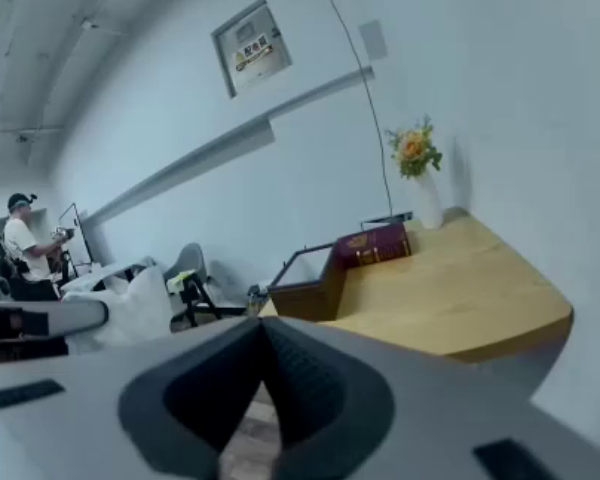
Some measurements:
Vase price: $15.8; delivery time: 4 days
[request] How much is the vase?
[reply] The vase costs $15.8.
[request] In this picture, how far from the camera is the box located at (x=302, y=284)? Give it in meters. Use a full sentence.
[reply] Measured from the camera, the box located at (x=302, y=284) is 0.454 meters away.
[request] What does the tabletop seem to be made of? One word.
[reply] Wood
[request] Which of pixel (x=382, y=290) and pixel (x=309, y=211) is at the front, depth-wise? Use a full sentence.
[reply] For pixel (x=382, y=290) versus pixel (x=309, y=211), closer to the camera is pixel (x=382, y=290).
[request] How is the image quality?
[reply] Slightly blurry, with a cool tint
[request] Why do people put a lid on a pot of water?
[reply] To make it boil faster
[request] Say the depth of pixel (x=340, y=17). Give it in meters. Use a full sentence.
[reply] From where the picture was taken, pixel (x=340, y=17) is about 0.875 meters away.
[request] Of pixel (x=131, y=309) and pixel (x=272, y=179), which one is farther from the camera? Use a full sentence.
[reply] Of pixel (x=272, y=179) and pixel (x=131, y=309), the more distant from the viewpoint is pixel (x=272, y=179).
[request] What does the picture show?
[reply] A fisheye view past a gripper's jaws shows a room with a wooden table holding a vase of flowers, a dark red book-like object and a brown box, with a person standing at the left.
